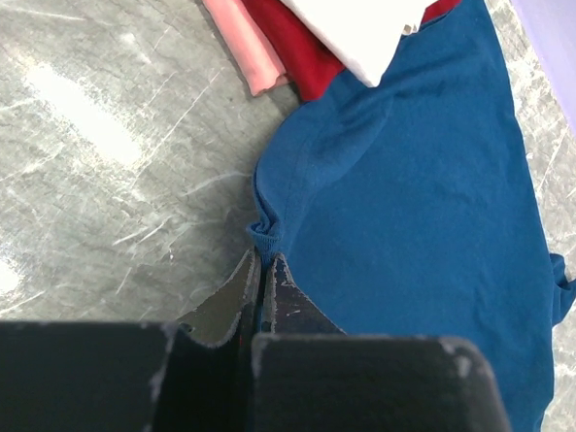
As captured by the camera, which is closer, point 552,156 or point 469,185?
point 469,185

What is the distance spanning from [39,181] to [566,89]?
1.840 feet

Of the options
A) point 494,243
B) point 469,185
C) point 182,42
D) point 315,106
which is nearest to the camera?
point 182,42

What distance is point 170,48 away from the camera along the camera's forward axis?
25.4cm

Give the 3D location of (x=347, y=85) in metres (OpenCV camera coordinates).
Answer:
(0.048, -0.105, 0.305)

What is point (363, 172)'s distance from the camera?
1.110ft

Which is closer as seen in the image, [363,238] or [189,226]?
[189,226]

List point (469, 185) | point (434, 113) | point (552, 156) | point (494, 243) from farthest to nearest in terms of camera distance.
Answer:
point (552, 156) → point (494, 243) → point (469, 185) → point (434, 113)

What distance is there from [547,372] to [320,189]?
15.20 inches

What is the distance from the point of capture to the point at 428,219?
1.254 ft

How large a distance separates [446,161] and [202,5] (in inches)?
10.55

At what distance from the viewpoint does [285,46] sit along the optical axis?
24.4 centimetres

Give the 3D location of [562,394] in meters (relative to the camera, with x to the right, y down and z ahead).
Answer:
(0.397, 0.258, 0.550)

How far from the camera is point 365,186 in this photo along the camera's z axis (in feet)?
1.119

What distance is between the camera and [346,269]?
1.112 feet

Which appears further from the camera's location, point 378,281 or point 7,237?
point 378,281

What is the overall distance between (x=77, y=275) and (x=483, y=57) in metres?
0.418

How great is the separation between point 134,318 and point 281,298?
201 mm

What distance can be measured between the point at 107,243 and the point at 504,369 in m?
0.450

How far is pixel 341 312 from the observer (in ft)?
1.117

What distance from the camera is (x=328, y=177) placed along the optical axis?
307 mm

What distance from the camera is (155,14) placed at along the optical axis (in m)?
0.248

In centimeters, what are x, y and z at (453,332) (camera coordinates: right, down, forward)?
(17.8, 12.6, 41.0)
